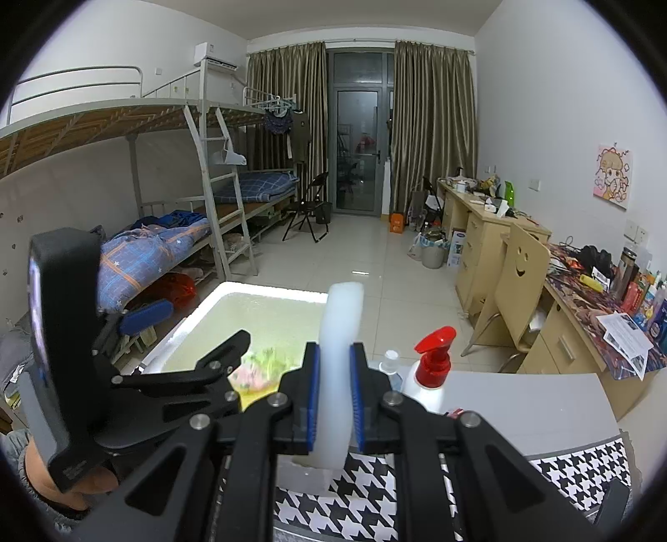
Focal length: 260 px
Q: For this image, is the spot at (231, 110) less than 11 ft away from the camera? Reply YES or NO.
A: YES.
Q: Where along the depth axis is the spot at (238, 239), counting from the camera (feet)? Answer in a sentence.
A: It's 7.5 ft away.
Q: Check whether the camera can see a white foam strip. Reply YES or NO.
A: YES.
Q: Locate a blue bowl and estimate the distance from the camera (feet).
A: I can't find the blue bowl in this picture.
